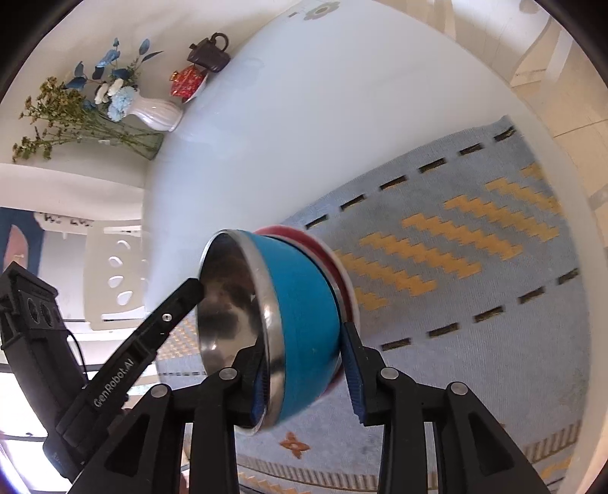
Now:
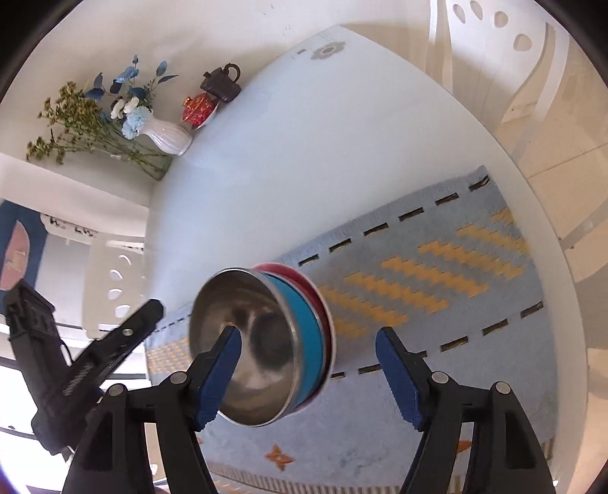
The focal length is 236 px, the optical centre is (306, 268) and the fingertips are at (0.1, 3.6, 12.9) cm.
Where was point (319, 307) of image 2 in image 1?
[336, 275]
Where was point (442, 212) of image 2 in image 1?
[467, 164]
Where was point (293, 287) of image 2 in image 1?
[304, 252]
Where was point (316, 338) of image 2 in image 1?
[333, 314]
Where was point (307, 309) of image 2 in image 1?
[320, 278]
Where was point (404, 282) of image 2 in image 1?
[430, 243]
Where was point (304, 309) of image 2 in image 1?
[316, 278]
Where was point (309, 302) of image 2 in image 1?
[324, 269]
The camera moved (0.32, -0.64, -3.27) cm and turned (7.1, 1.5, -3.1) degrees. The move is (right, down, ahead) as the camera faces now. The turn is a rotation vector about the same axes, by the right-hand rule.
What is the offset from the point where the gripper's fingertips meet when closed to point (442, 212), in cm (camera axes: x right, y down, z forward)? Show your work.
Same point in image 1: (467, 164)
Lens distortion: too large to triangulate
Depth by eye ≈ 18.7 cm
Right of the camera ≈ 12.6 cm
Down from the camera ≈ -5.2 cm
From the fingertips = (right, down, depth) - fingertips = (12.6, -5.2, 18.7) - (0.1, 3.6, 12.9) = (12.5, -8.8, 5.8) cm
Is that point where the fingertips would close? no
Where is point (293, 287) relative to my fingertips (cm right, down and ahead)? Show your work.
Same point in image 1: (304, 252)
Lens distortion: small
Without the rotation = (304, 252) rotated by (-7.1, -1.5, 3.1) degrees = (298, 281)
Disparity in y = 281 - 287 = -6 px, too small to triangulate
Depth by eye ≈ 16.9 cm
Right of the camera = (x - centre x) · depth / focal length = (293 - 306) · 16.9 / 236 = -0.9 cm
Down from the camera = (y - centre y) · depth / focal length = (287 - 268) · 16.9 / 236 = 1.4 cm
From the fingertips = (right, down, depth) - fingertips = (-0.9, 1.4, 16.9) - (0.1, 3.6, 12.9) = (-1.0, -2.2, 4.0) cm
Is that point where the fingertips would close? no
